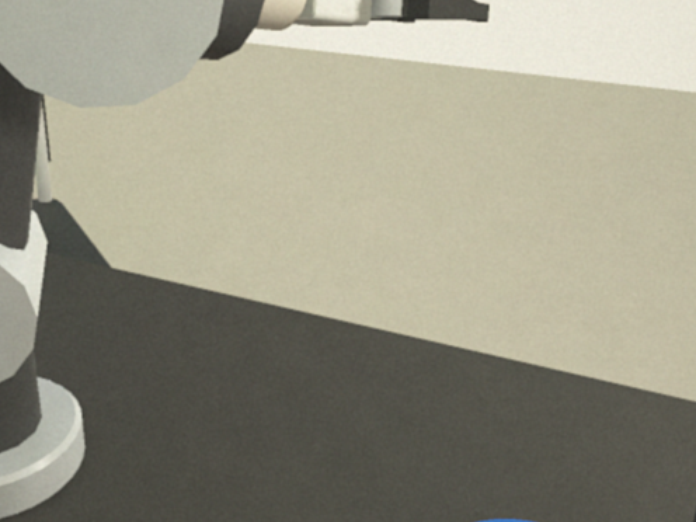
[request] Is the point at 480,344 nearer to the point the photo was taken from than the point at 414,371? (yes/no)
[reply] No
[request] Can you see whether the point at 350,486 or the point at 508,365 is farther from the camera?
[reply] The point at 508,365
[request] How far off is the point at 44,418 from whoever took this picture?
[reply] 64.7 centimeters
